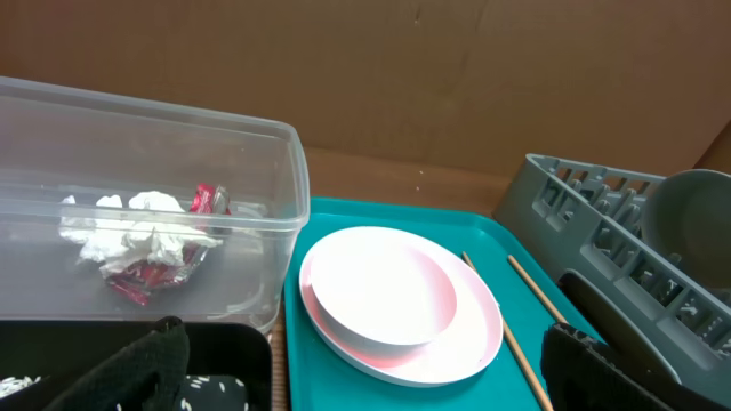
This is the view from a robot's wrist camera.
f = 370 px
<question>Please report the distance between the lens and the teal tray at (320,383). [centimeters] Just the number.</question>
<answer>26.1</answer>
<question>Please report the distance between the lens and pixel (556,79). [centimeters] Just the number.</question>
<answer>64.4</answer>
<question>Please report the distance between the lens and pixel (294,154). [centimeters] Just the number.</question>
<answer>33.0</answer>
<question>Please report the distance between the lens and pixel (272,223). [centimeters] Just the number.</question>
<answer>23.3</answer>
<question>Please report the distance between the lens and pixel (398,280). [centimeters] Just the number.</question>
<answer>32.3</answer>
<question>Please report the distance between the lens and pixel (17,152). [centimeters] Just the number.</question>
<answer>34.0</answer>
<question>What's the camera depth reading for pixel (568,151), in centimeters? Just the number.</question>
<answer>73.3</answer>
